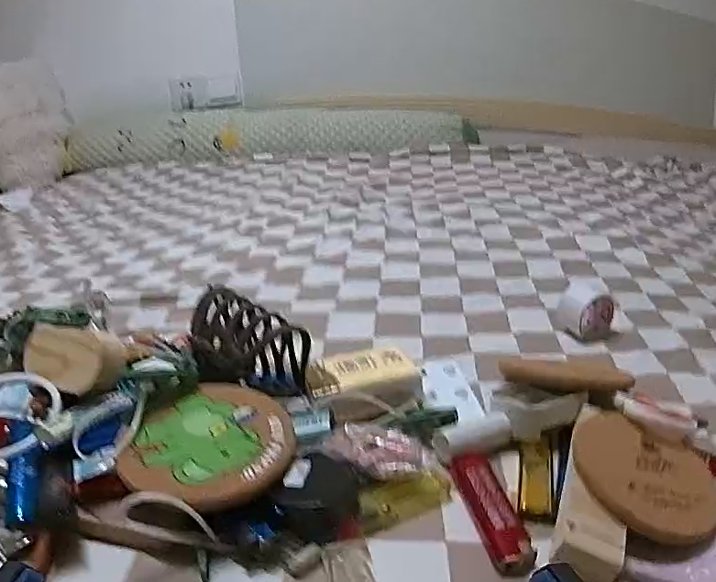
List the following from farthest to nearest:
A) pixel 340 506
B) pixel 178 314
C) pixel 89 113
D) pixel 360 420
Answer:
pixel 89 113 > pixel 178 314 > pixel 360 420 > pixel 340 506

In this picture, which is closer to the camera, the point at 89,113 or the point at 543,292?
the point at 543,292

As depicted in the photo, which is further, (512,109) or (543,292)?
(512,109)

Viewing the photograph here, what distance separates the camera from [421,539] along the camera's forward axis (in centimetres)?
25.9

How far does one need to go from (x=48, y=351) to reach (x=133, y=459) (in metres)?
0.139

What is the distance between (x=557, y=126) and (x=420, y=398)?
3.623 ft

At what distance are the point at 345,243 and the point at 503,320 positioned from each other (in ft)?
0.773

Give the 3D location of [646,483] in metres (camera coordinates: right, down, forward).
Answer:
(0.151, 0.090, 0.251)

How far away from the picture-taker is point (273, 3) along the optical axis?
116.8cm

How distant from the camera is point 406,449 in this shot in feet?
0.958

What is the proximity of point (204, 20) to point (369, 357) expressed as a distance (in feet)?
3.655

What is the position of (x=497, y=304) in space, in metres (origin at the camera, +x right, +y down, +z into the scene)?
(0.128, 0.010, 0.511)

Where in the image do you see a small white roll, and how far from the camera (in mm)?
[587, 314], 439 mm

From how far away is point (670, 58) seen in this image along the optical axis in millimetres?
1164

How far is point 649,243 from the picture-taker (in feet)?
2.168

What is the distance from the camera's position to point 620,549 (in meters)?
0.218

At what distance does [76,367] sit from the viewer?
33.3 centimetres

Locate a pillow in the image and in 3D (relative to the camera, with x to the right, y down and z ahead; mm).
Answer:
(14, 133), at (-689, -364, 995)

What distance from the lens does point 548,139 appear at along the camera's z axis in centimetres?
119.4
